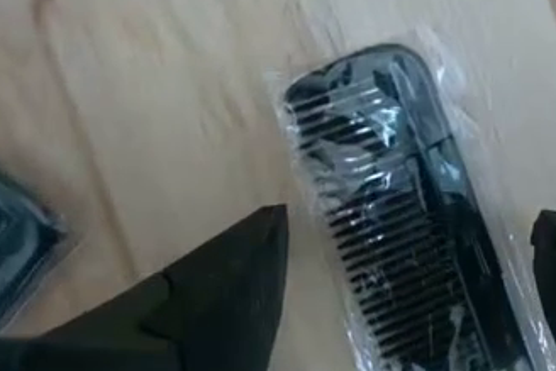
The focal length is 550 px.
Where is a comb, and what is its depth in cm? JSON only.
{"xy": [375, 141], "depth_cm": 10.2}
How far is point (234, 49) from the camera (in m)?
0.098
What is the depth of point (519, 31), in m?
0.106
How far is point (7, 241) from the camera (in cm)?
9.2
